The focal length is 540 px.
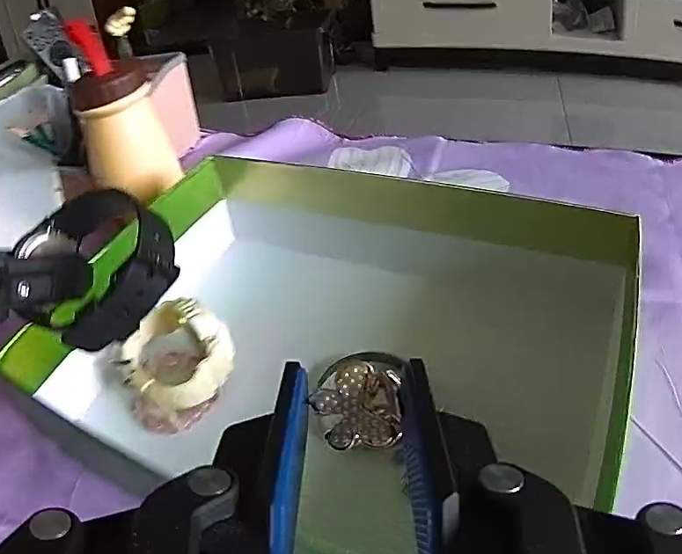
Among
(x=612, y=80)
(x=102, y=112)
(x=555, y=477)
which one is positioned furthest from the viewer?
(x=612, y=80)

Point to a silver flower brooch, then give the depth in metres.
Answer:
(361, 414), 0.126 metres

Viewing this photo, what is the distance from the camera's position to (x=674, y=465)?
0.218 meters

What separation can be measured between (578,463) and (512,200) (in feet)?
0.461

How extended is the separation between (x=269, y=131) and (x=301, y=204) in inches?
7.58

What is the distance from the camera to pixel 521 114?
1449 millimetres

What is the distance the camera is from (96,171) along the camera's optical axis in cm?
38.0

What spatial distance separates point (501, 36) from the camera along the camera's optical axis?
1.585 metres

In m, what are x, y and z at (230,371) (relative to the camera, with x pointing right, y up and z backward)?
(-0.064, -0.055, -0.305)

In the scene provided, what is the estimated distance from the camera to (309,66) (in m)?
1.658

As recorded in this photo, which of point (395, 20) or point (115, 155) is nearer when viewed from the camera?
point (115, 155)

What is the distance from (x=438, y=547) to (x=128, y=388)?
0.270 meters

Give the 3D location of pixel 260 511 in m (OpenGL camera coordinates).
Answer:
(-0.012, -0.036, -0.077)

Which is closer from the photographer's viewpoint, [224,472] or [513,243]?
[224,472]

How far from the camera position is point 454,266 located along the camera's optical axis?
0.324 metres

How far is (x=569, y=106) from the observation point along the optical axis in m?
1.452

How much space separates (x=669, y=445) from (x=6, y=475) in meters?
0.363

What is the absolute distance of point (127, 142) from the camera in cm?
36.5
